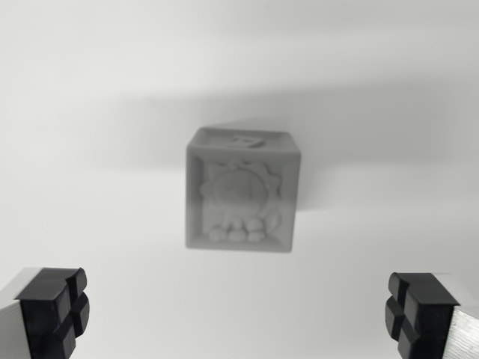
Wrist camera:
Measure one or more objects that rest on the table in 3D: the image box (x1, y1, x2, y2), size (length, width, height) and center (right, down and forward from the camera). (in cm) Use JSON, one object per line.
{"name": "gray toy block", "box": [186, 127, 301, 252], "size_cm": [5.4, 5.4, 5.3], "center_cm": [0.2, 0.3, 21.1]}

